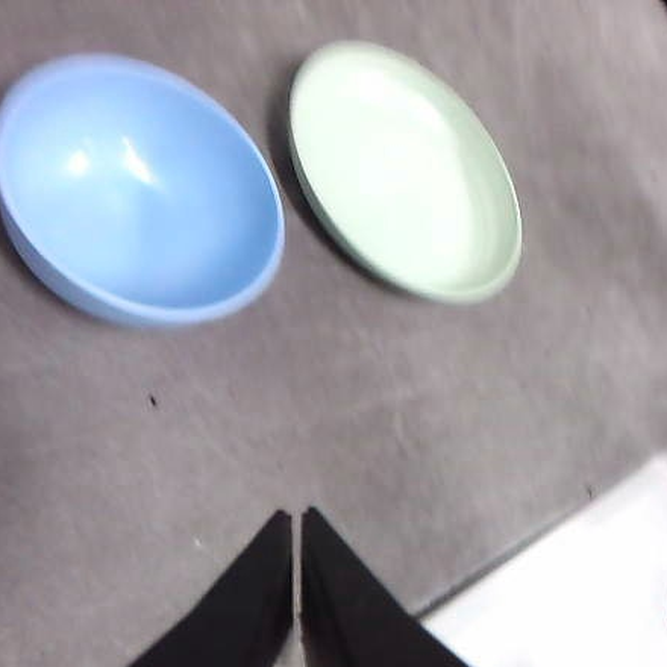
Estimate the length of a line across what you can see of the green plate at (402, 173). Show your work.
Actual size ≈ 20.1 cm
Edge pixels: (320, 50), (485, 297)
Size in pixels = √((485 - 320)² + (297 - 50)²) = 297 px
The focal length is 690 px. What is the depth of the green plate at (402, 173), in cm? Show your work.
Depth = focal length · actual size / size in pixels = 690 · 20.1 / 297 = 46.7 cm
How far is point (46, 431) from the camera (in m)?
0.304
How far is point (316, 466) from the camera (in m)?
0.374
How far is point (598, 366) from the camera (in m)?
0.552
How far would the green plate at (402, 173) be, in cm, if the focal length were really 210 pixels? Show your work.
Depth = focal length · actual size / size in pixels = 210 · 20.1 / 297 = 14.2 cm
